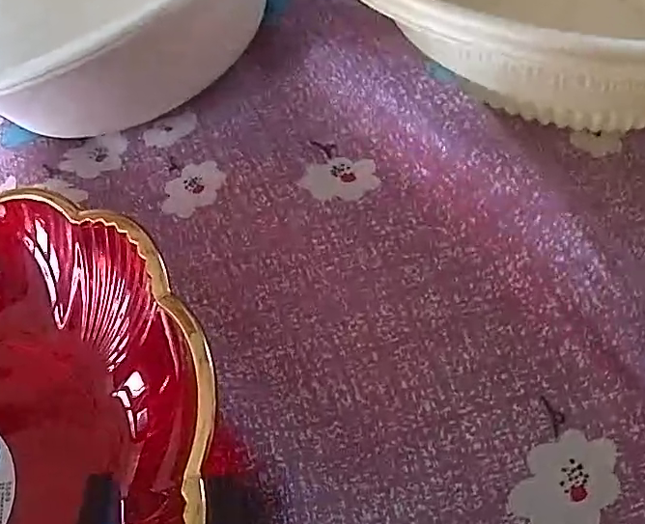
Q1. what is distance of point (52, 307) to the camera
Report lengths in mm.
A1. 151 mm

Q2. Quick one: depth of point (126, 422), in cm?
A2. 13.3 cm

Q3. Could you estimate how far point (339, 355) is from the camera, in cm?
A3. 13.7 cm

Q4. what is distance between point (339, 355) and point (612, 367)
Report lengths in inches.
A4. 2.6 in

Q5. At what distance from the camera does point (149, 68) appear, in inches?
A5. 6.3 in

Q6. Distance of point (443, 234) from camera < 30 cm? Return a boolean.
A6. True

